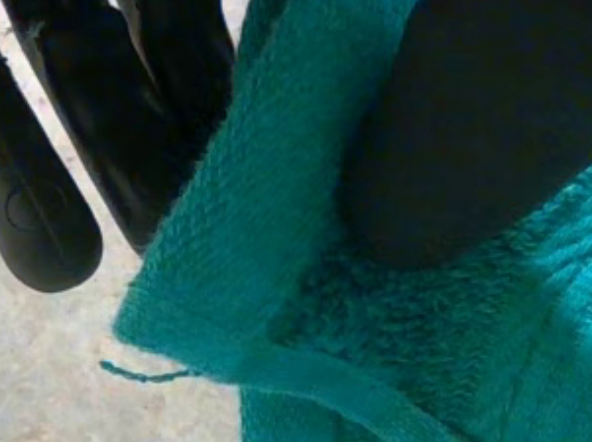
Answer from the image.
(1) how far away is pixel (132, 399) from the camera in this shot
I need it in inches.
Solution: 26.8
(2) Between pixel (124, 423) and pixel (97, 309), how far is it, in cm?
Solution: 10.7
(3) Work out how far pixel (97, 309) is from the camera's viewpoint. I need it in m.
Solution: 0.697
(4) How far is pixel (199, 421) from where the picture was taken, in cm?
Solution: 68.9
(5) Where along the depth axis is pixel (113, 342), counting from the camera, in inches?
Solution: 27.3
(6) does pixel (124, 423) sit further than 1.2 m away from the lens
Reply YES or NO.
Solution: NO
